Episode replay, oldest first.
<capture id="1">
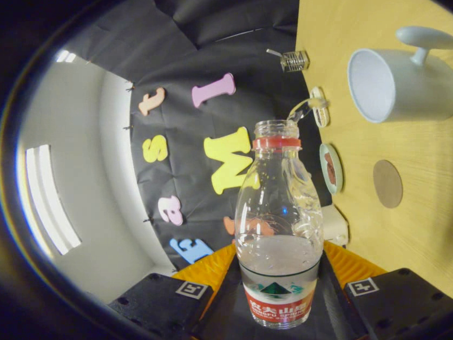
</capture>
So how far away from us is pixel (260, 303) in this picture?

9.1 centimeters

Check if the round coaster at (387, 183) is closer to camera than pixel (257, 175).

no

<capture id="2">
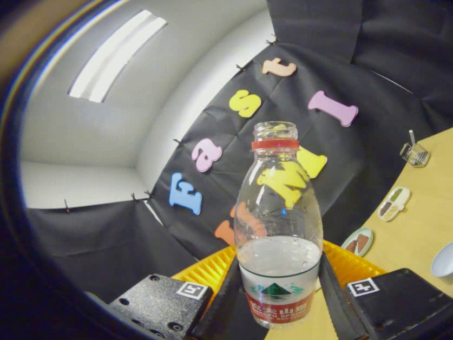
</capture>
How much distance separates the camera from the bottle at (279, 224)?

9.0 centimeters

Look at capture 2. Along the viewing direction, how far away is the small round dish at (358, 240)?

49.2 centimeters

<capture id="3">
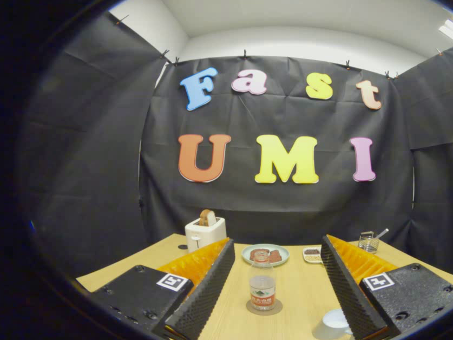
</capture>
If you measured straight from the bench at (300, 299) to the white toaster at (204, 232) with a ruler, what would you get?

41.8 centimeters

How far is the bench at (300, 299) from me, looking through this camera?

33.8 centimeters

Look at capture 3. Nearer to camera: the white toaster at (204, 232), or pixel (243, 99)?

the white toaster at (204, 232)

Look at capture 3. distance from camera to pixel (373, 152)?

79.7 centimeters

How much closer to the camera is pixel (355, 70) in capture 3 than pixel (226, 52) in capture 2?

47.8 centimeters

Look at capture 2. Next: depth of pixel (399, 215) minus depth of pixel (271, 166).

27.7 centimeters

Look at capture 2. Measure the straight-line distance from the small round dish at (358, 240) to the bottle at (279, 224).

67.7 centimeters

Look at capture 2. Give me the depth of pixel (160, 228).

125.5 centimeters

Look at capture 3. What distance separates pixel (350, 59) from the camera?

90.5 centimeters

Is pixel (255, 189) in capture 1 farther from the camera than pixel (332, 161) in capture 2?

no

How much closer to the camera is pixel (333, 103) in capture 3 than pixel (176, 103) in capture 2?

67.7 centimeters

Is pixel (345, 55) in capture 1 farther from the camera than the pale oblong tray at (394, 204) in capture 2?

no

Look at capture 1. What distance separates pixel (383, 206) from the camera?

23.0 centimeters

